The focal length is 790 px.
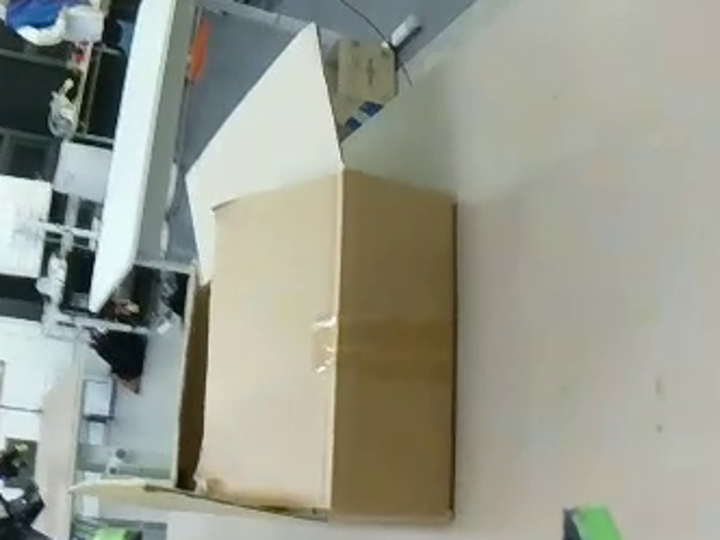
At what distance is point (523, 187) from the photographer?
0.539 metres

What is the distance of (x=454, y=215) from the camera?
606 millimetres

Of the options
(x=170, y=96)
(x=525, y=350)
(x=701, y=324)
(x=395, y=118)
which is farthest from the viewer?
(x=170, y=96)

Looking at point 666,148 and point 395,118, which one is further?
point 395,118

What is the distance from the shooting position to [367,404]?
522mm

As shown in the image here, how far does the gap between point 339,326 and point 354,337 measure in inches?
0.54

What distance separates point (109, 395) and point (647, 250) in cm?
563.4

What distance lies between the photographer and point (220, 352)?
58.0 centimetres

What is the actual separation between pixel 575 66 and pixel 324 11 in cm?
289.1

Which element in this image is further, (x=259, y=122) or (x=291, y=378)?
(x=259, y=122)

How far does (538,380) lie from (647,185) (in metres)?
0.142

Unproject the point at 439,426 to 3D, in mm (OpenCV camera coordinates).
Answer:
(57, 111, 550)

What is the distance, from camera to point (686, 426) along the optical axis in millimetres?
377

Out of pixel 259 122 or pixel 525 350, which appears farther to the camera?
pixel 259 122

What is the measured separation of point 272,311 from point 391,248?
0.097 meters

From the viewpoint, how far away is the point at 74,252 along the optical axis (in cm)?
556.1

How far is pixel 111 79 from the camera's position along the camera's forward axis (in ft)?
21.799

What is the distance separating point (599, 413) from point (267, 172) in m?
0.369

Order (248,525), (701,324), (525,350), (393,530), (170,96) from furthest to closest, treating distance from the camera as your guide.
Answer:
(170,96) > (248,525) > (393,530) > (525,350) > (701,324)

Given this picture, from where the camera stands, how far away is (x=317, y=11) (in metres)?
3.283

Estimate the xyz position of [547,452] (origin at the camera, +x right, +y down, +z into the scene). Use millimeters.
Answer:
(118, 112, 469)

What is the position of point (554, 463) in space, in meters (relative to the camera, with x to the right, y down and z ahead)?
(0.120, 0.117, 0.460)

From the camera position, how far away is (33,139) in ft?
19.995
